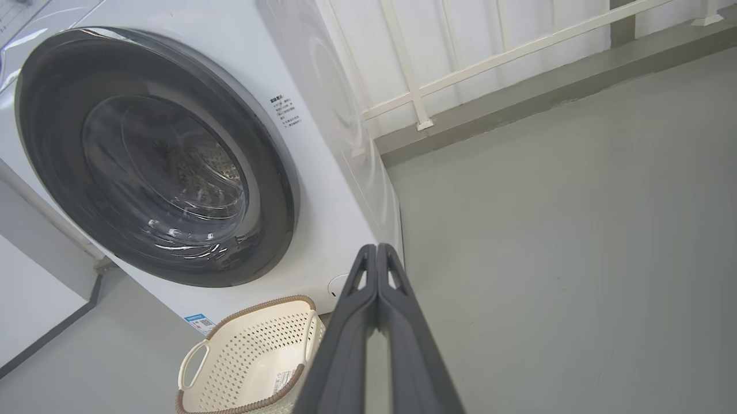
Please determine how far apart the spot at (501, 283) and the white railing at (415, 87) are. A rough figure will do.
About 83cm

Please report the distance between the lens and the white railing at (415, 87). A rough figure will do.
About 111cm

what depth is the spot at (669, 197) at
A rough figure will do.
About 55cm

Depth estimate for the spot at (147, 346), please. A rough figure will do.
About 89cm

Work out how far the spot at (501, 283) is from the camera's viewpoint. A rough figure will do.
About 56cm

Give me the depth of the spot at (544, 80). A rough figure will do.
About 111cm

